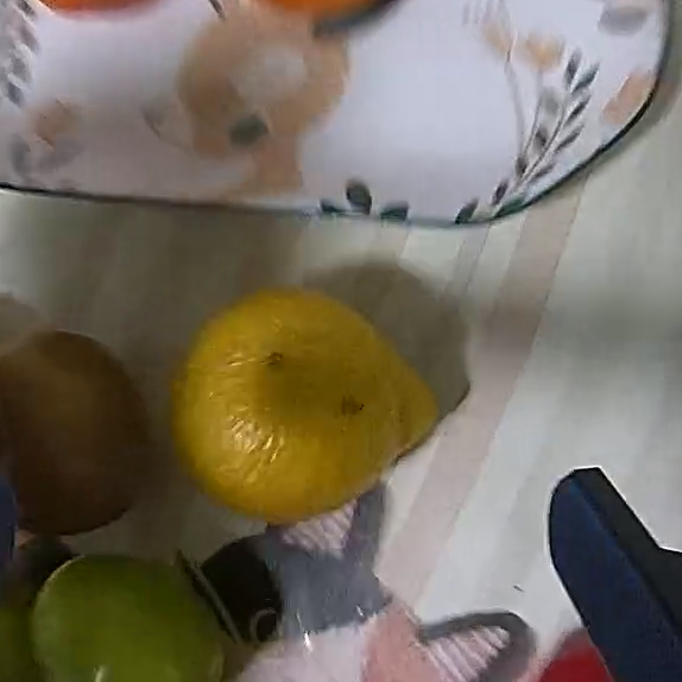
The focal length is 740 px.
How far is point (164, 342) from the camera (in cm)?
25.0
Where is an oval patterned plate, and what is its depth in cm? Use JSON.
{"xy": [518, 55], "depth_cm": 21.9}
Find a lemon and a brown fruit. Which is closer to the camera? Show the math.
Lemon: at (294, 403), depth ≈ 17.3 cm
Brown fruit: at (56, 414), depth ≈ 20.1 cm
Compare the depths: 17.3 < 20.1
Answer: lemon
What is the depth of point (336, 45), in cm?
24.1
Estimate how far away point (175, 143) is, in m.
0.252
